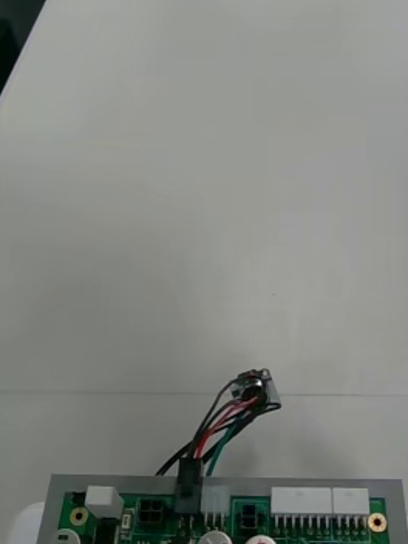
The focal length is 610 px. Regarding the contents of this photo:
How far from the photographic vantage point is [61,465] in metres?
0.486

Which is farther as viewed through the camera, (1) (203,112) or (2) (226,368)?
(1) (203,112)

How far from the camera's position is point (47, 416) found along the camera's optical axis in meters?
0.518

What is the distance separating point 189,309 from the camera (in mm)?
573

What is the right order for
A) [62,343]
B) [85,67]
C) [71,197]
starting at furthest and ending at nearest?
[85,67] > [71,197] > [62,343]

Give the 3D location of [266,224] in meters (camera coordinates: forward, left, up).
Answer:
(0.634, -0.066, 0.049)

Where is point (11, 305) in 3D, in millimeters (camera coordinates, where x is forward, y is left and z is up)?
(605, 188, -33)

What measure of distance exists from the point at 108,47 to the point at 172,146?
26.7cm

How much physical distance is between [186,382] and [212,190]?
24.1cm

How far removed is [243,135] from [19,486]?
0.462m

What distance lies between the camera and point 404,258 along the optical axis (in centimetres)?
58.4

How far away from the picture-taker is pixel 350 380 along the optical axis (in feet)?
1.657

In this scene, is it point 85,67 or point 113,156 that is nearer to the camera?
point 113,156

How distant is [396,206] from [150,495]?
42.6 cm

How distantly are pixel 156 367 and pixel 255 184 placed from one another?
249 mm

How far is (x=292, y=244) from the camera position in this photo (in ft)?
2.004

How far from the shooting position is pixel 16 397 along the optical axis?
53.4 centimetres

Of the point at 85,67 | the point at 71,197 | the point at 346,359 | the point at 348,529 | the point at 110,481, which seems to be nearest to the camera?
the point at 348,529

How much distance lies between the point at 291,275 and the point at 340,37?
0.445 m

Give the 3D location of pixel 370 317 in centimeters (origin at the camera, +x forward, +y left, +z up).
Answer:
(54.4, -15.0, -4.1)

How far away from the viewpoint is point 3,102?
84.5cm

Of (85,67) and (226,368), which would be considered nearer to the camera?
(226,368)

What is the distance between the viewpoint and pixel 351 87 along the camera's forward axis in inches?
30.58
